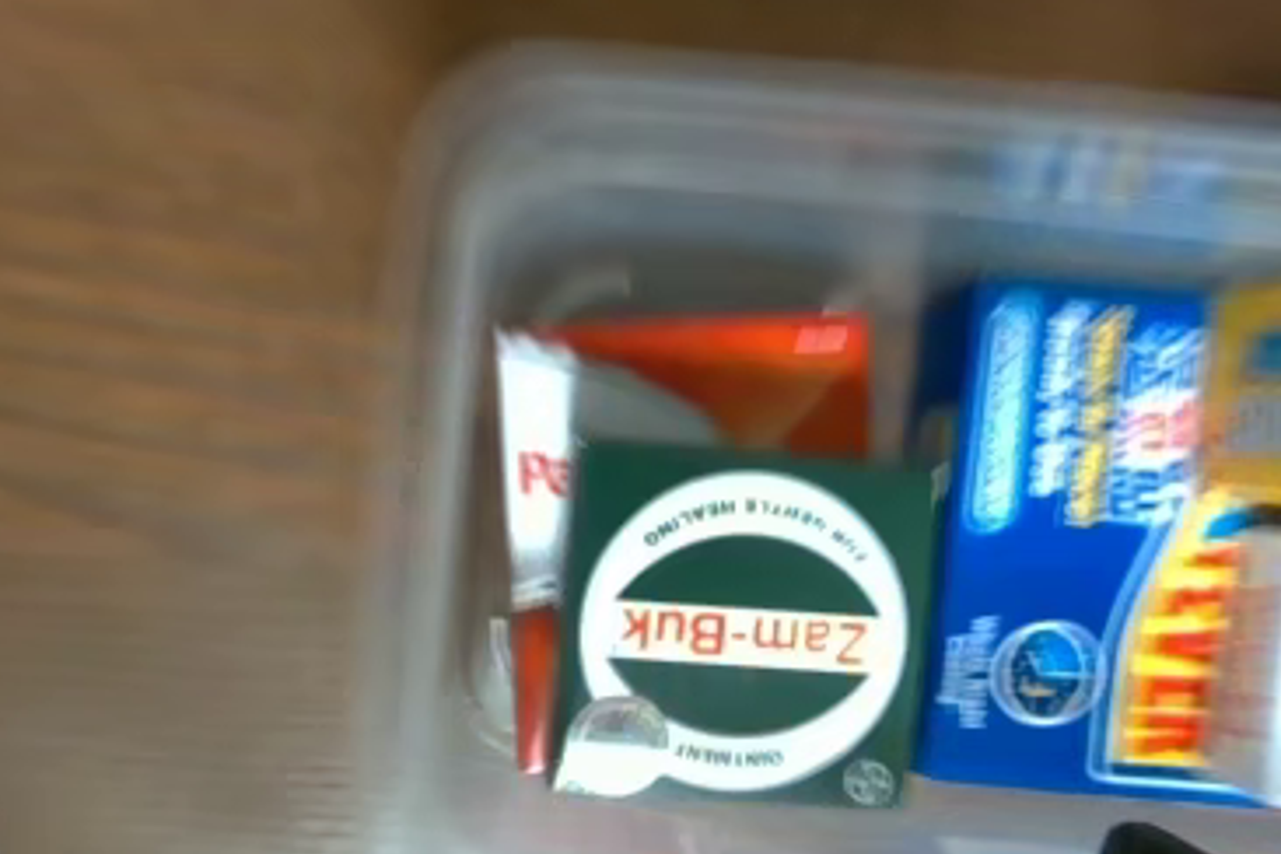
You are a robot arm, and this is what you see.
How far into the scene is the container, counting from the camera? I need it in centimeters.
25.7
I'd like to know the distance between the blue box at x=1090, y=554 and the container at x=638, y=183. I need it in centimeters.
12.5
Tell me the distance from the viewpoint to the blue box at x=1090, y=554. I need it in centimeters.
23.5
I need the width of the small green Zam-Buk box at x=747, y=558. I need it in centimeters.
6.5
